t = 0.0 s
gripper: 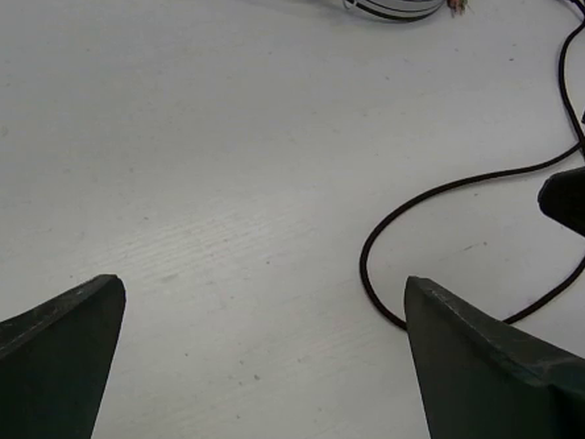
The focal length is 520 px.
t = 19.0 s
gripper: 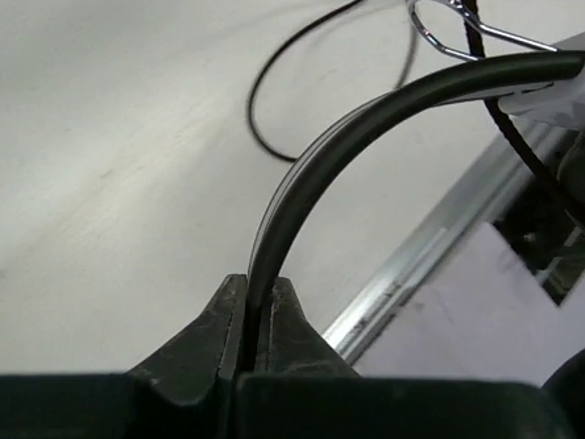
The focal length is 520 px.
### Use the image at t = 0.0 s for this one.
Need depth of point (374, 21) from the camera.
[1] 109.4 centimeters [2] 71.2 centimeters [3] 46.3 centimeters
3

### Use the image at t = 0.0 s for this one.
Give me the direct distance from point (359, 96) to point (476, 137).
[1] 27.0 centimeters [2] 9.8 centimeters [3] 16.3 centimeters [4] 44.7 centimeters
2

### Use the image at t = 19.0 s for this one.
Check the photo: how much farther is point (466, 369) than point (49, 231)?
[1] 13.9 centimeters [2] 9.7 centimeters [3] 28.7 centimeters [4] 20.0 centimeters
2

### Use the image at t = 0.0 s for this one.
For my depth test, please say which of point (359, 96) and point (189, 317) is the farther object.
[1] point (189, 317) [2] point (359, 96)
2

